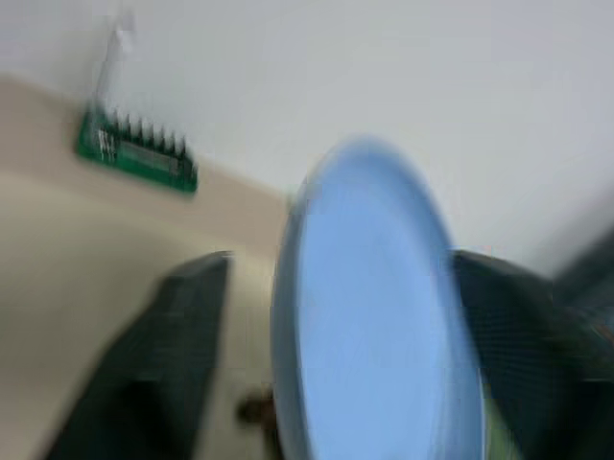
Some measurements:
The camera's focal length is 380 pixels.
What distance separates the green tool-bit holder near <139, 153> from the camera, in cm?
48 cm.
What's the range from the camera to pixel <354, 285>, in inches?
7 in.
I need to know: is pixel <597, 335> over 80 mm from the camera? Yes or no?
No.
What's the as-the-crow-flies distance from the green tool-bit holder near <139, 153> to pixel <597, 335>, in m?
0.51 m.
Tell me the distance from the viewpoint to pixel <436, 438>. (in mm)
200 mm.
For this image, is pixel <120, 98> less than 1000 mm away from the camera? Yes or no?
Yes.
